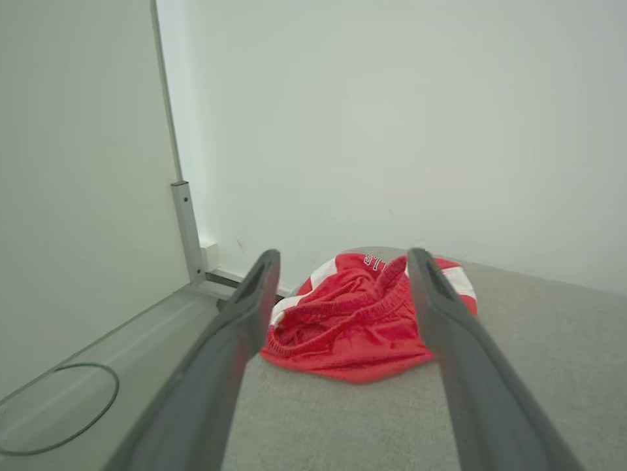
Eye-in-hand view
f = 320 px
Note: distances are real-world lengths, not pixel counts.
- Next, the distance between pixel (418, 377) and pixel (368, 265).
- 168 millimeters
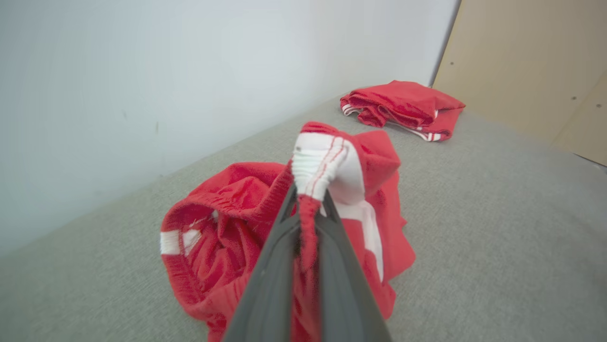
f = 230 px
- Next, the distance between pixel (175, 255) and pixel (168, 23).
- 347 millimeters
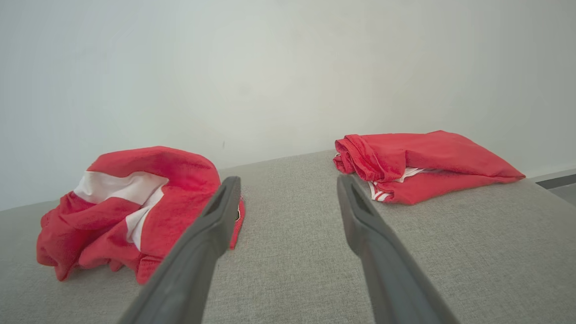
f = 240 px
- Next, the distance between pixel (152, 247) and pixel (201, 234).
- 192 millimeters
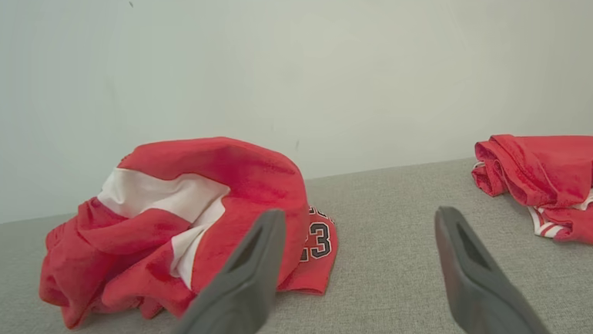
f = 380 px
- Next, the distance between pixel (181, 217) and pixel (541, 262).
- 255 millimeters
